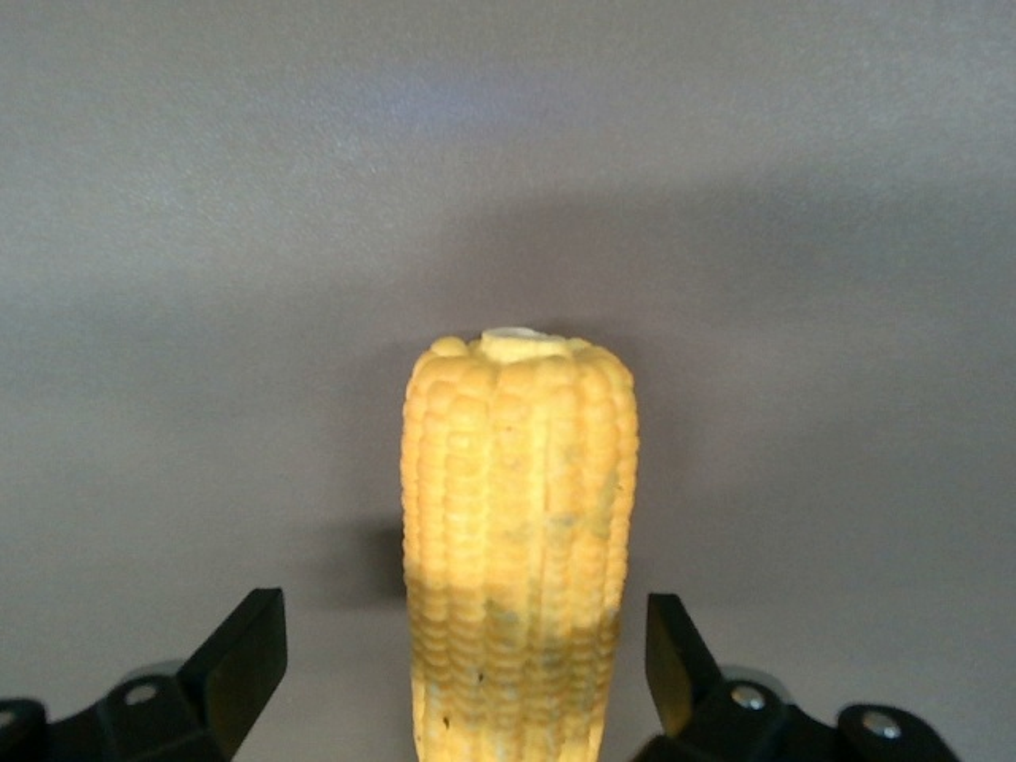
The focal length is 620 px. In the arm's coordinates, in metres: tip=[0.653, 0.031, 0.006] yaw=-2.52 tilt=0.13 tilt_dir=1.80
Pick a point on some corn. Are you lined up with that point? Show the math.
Corn: pixel (519, 424)
Spot straight below the gripper: (471, 607)
Offset right in the picture ≈ 0.015 m
Offset up in the picture ≈ 0.062 m
Picture right, in the arm's axes = (cos(yaw), sin(yaw)) = (cos(-2.52), sin(-2.52)) = (-0.813, -0.582)
Picture up, in the arm's axes = (-sin(yaw), cos(yaw)) = (0.582, -0.813)
Move = offset right × picture right + offset up × picture up = 0.015 × (-0.813, -0.582) + 0.062 × (0.582, -0.813) = (0.024, -0.059) m
New position = tip + move = (0.653, 0.031) + (0.024, -0.059) = (0.677, -0.028) m
Length of the move = √(0.024² + (-0.059)²) = 0.064 m
Lined up (within 0.02 m)? 0.064 ≥ 0.02, so no
